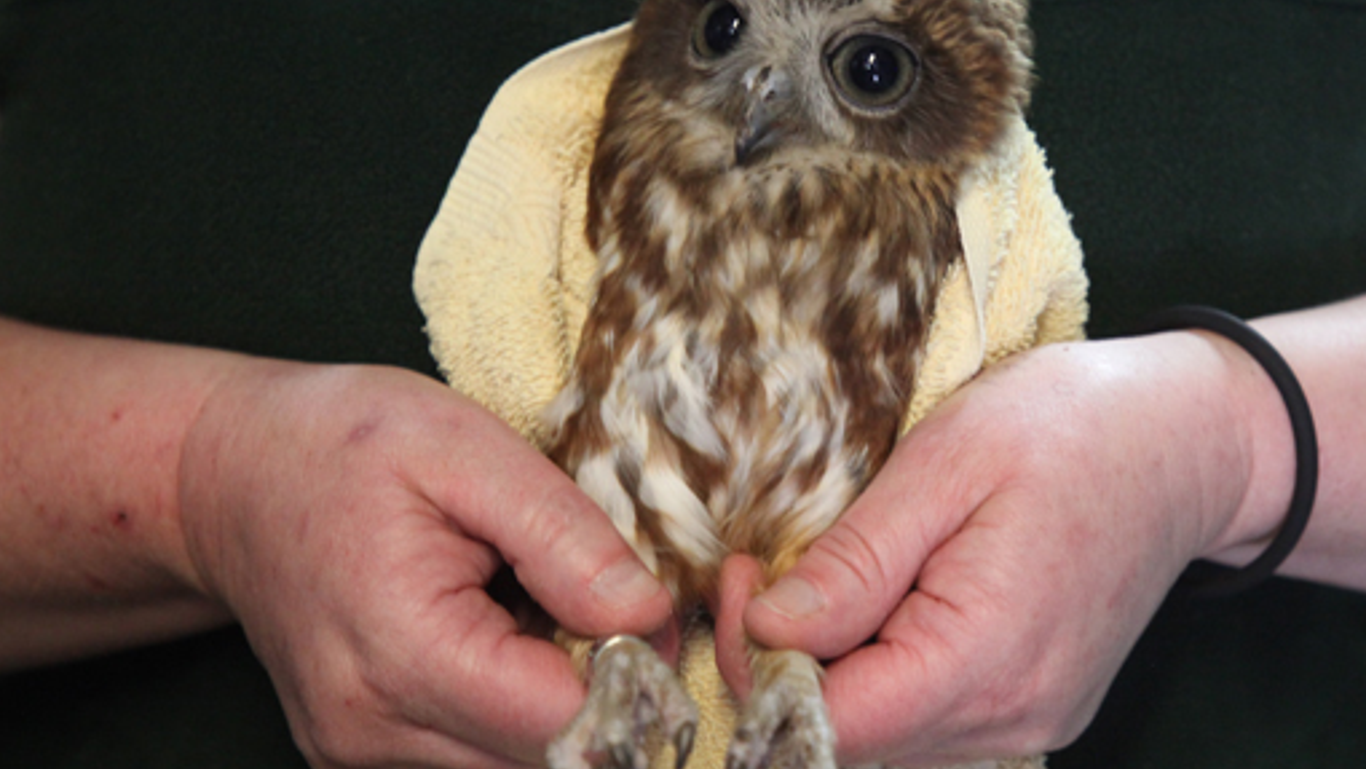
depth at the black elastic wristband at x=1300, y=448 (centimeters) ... 34.7
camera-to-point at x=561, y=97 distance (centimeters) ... 34.0
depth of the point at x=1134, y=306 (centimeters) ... 38.0
